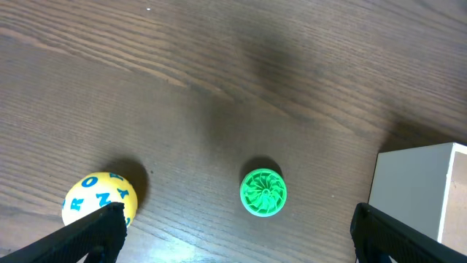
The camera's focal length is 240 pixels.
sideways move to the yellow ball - Left: 12.2cm.
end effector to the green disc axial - 13.3cm.
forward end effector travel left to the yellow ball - 10.3cm.
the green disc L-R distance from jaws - Right: 3.2cm.
